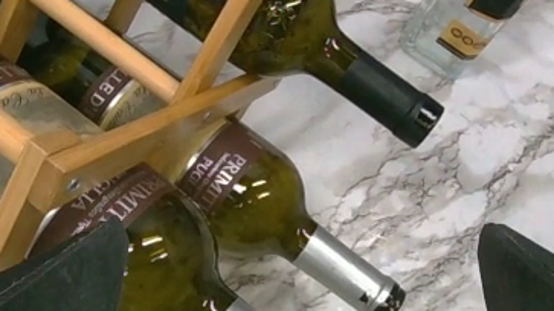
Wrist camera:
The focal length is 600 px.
By how much should the gripper move forward to bring its tips level with the wine bottle located at (x=176, y=291), in centimetres? Reply in plain English.
Answer:
The wine bottle located at (x=176, y=291) is 4.2 cm ahead.
How far ahead of the fingertips, in the direction they point, is the wine rack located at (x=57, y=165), in centimetres? Reply in plain English.
Answer:
Something like 4.4 cm.
For the next grasp on the wine bottle located at (x=176, y=291), shift left or shift right? Reply in plain English.
Answer:
I'd say left.
Sideways move to line up with the wine rack, please. Give it in centimetres. Reply in plain English.
Answer:
Estimate: 8.3 cm to the left.
